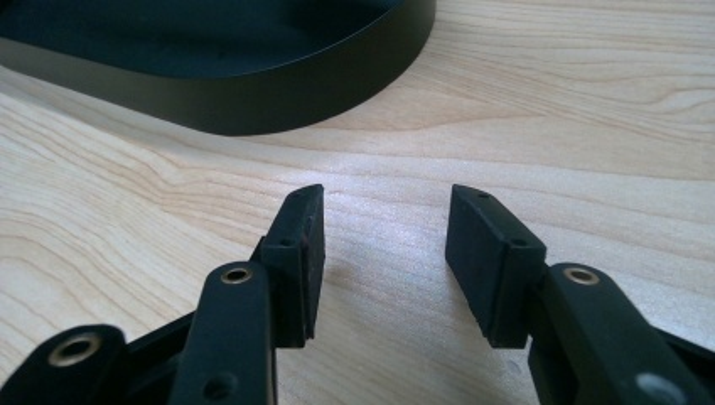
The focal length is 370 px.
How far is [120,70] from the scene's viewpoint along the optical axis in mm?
137

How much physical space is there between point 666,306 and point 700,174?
1.80 inches

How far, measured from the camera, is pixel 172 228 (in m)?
0.13

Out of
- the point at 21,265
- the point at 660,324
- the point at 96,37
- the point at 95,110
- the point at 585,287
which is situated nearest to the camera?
the point at 585,287

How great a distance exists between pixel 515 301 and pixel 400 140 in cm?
7.7

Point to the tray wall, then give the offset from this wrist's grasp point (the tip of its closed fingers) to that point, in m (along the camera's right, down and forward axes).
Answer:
(252,105), offset (-0.047, -0.042, 0.021)

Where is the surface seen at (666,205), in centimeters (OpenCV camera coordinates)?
(9.1, 0.1, 10.7)

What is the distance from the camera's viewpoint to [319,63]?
0.404 ft

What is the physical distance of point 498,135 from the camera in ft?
0.42

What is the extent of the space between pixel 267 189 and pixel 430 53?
0.299 feet

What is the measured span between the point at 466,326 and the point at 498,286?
3.1 centimetres

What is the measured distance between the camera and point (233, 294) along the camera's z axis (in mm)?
63

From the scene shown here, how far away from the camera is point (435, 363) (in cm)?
9.5

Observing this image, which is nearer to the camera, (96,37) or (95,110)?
(95,110)

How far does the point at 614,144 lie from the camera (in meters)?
0.12

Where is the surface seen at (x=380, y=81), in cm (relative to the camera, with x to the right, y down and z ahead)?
(0.9, -4.8, 14.6)

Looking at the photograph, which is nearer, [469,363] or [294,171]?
[469,363]

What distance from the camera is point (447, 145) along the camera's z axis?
0.13 metres
